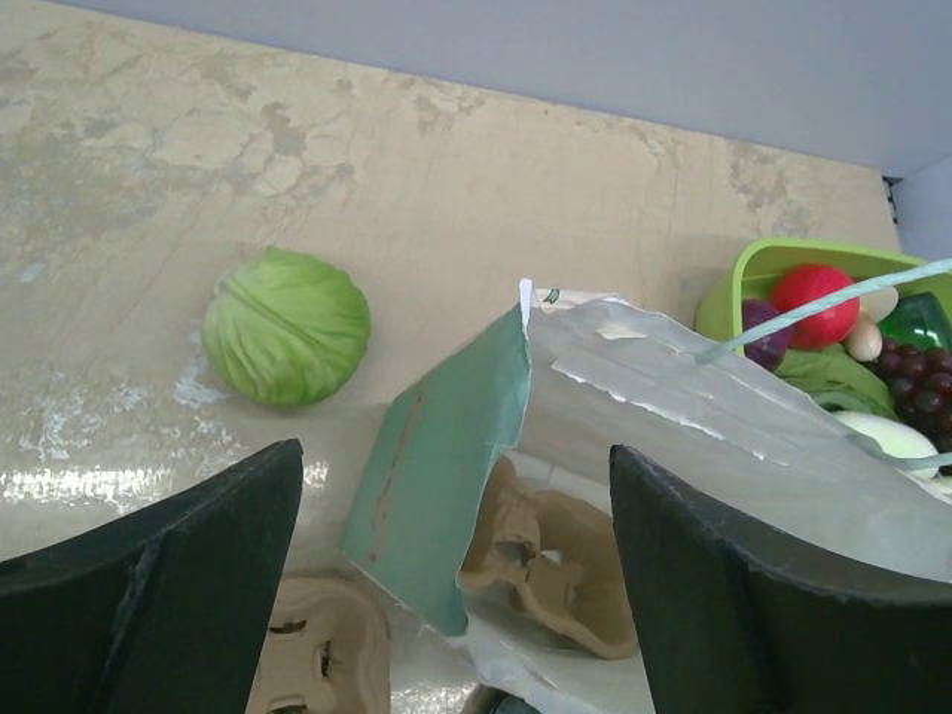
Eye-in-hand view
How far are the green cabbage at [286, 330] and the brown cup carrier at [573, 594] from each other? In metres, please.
0.27 m
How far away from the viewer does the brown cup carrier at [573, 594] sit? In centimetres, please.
42 cm
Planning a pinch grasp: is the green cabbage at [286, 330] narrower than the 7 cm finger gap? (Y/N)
N
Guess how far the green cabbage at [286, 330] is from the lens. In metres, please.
0.33 m
